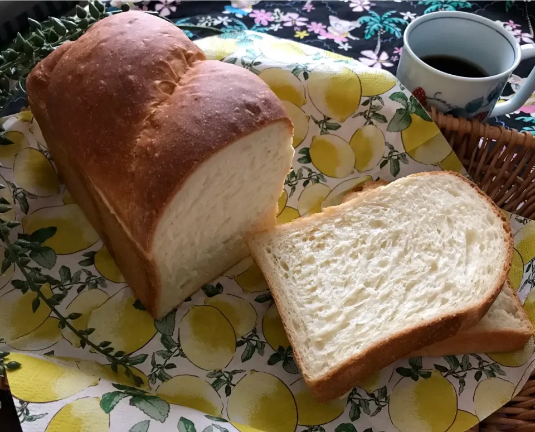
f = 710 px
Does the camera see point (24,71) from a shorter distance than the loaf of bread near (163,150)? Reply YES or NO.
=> NO
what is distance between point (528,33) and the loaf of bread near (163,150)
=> 42.0 centimetres
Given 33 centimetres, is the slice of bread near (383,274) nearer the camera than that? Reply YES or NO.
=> NO
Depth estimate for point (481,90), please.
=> 49.8 centimetres
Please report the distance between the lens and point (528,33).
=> 66.1 centimetres
